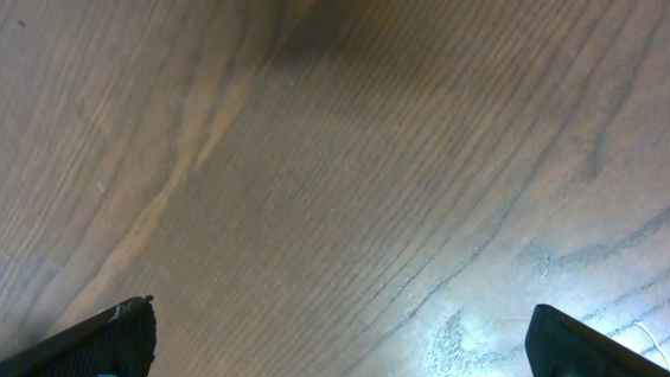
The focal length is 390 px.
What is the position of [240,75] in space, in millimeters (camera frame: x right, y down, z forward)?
(-59, -71, 241)

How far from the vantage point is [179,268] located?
270mm

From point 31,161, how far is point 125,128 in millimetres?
94

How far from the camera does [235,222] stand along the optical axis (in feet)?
0.833

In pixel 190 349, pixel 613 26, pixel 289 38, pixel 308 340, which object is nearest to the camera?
pixel 613 26

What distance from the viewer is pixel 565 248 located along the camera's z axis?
20.3 centimetres

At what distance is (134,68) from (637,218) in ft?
1.026

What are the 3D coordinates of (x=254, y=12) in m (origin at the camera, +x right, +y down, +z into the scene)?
(-0.049, -0.107, 0.234)

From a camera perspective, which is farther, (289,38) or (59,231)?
(59,231)

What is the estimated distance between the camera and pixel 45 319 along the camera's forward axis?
31.1 cm

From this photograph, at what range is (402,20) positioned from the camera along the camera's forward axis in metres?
0.211

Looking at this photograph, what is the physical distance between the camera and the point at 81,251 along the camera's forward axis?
0.961 ft

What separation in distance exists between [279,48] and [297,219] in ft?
0.345

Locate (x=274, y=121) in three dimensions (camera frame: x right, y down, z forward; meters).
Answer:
(-0.037, -0.041, 0.238)

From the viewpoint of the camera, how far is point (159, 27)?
252 mm

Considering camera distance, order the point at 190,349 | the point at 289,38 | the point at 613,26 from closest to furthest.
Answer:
the point at 613,26, the point at 289,38, the point at 190,349

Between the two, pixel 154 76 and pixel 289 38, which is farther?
pixel 154 76

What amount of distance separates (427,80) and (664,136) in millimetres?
118

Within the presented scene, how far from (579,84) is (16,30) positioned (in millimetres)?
376

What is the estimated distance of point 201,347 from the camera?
0.274 m

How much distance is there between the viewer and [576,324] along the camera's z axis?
0.253ft

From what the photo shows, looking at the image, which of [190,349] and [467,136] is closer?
[467,136]

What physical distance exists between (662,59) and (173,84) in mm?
273
